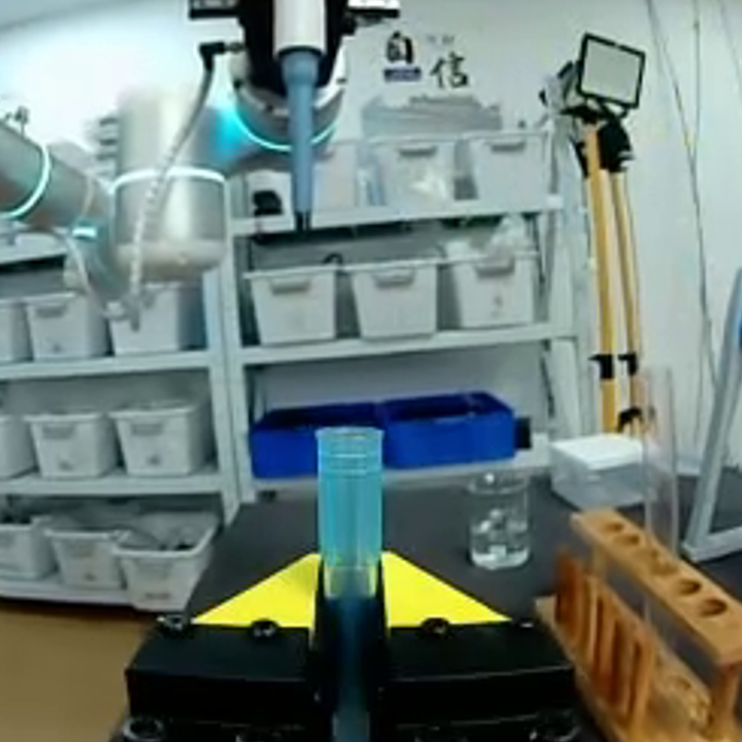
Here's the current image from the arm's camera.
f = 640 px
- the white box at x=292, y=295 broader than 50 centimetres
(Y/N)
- N
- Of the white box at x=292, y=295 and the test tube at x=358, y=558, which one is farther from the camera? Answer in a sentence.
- Between the test tube at x=358, y=558 and the white box at x=292, y=295, the one lying at greater depth is the white box.
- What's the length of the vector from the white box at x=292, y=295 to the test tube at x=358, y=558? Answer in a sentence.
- Taking depth into account, the white box at x=292, y=295 and the test tube at x=358, y=558 are 189.7 centimetres apart.
